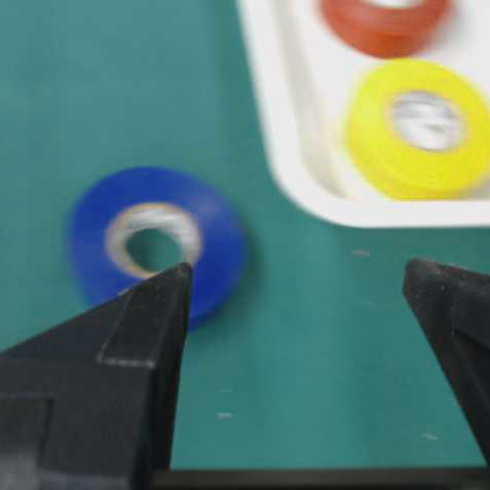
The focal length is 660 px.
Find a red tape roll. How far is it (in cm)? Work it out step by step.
Location: (380, 31)
Opposite edges: (332, 29), (435, 29)
Size in the image = 435 - 332 = 103 px
Actual size: about 5.2 cm
Distance = focal length * actual size / size in the image = 660 * 5.2 / 103 = 33.3 cm
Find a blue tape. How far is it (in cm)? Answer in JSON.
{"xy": [131, 188], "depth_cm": 29.4}
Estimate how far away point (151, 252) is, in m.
0.300
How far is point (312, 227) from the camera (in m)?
0.311
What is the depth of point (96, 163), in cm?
31.9
